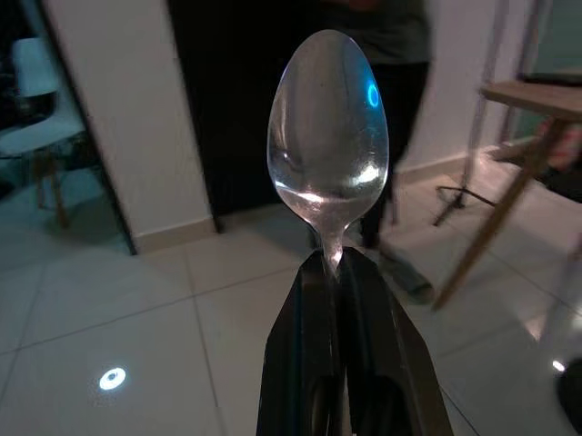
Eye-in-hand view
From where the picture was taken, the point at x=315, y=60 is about 12.3 cm away.
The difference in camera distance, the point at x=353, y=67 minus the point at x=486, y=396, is -77.0 cm.
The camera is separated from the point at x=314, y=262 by 9.2 cm.
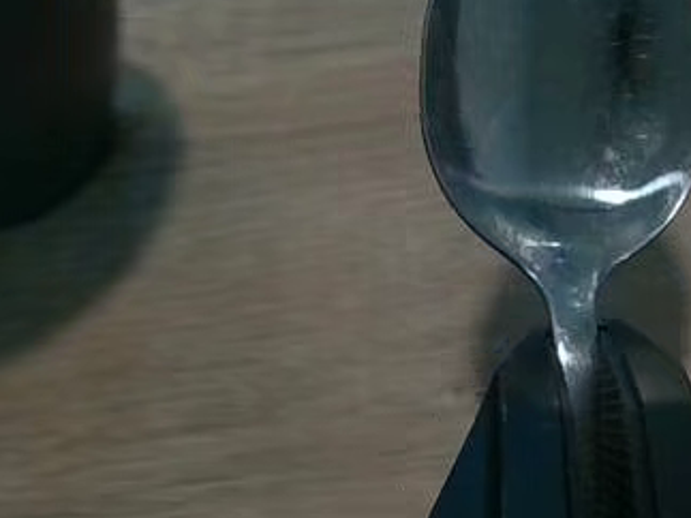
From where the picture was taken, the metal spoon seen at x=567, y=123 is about 10.9 cm away.
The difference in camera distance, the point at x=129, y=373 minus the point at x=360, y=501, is 2.6 cm.
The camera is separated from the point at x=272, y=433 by 15.4 cm.
